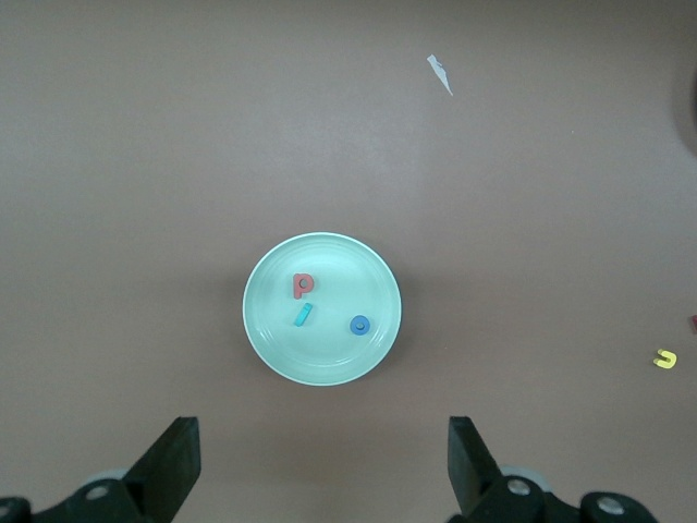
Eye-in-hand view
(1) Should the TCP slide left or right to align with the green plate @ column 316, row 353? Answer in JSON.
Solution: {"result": "left"}
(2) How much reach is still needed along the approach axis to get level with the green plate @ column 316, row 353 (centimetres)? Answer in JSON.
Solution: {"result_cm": 38.6}
